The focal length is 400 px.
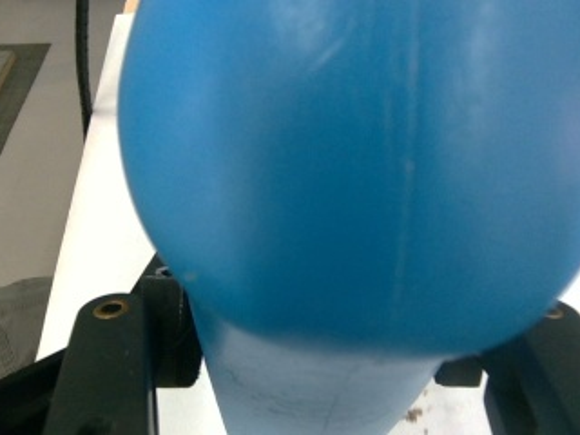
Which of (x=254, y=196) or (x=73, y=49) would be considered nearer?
(x=254, y=196)

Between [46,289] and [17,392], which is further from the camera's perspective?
[46,289]

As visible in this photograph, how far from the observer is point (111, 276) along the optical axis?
0.287 meters

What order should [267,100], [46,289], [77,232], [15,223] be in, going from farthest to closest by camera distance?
[15,223] > [46,289] > [77,232] > [267,100]

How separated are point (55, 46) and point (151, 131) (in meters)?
1.835

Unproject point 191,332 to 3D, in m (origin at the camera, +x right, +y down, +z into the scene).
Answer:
(-0.020, 0.024, 0.080)

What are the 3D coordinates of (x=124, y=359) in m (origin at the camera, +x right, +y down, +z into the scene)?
(-0.026, 0.022, 0.060)

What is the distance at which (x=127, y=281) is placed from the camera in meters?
0.286

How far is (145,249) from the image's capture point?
0.987 ft

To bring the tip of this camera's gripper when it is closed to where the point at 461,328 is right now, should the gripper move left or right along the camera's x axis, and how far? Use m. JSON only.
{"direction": "right", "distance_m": 0.020}

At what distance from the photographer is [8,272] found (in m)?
0.986

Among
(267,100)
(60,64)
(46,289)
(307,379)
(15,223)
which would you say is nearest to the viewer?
(267,100)

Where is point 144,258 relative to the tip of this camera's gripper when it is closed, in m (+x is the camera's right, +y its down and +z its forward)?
(-0.114, 0.025, 0.184)

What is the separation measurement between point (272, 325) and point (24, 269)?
117.8 cm

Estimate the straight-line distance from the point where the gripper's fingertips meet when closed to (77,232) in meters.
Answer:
0.262

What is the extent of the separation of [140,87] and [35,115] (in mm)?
1537

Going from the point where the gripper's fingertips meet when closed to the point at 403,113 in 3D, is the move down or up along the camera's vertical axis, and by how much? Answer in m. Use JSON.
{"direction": "up", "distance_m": 0.018}

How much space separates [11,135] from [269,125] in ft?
5.005

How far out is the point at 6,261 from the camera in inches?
39.43

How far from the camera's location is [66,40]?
1515 mm

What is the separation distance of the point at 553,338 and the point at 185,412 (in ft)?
0.740

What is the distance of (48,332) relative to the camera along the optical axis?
0.866ft

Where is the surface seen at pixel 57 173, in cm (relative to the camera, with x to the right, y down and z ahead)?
(-71.1, -13.6, 116.0)

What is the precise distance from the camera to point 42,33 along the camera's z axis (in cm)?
153.7

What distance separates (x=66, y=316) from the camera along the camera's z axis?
0.270m

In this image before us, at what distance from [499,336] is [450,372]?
0.032 meters
